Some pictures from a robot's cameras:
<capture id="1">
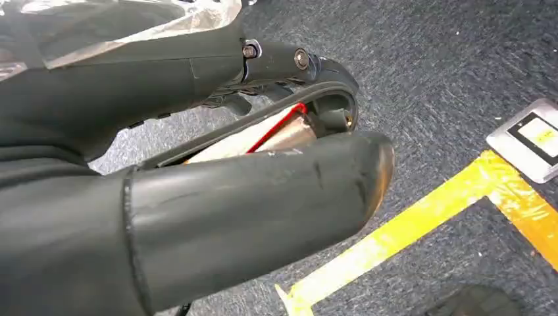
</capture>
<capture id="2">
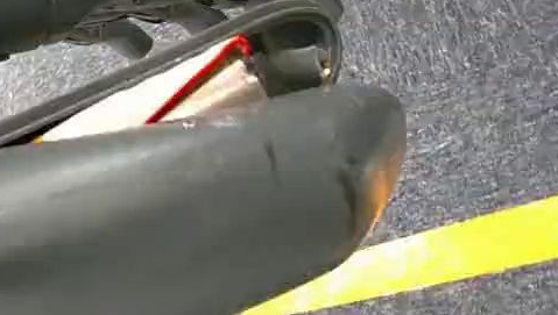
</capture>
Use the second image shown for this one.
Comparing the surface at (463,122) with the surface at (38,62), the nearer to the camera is the surface at (463,122).
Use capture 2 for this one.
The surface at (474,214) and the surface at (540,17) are 230 millimetres apart.
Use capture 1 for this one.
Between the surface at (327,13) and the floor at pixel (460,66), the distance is 430 millimetres.
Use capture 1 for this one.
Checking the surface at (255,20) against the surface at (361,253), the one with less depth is the surface at (361,253).
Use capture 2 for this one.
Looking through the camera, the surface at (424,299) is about 588 millimetres away.
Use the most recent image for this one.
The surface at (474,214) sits 580 millimetres from the camera.
